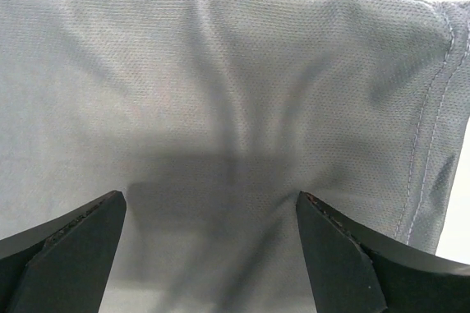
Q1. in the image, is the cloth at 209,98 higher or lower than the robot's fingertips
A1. higher

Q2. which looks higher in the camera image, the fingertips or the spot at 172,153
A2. the spot at 172,153

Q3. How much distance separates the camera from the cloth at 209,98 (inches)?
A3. approx. 5.7 inches

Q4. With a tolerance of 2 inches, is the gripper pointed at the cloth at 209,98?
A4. yes

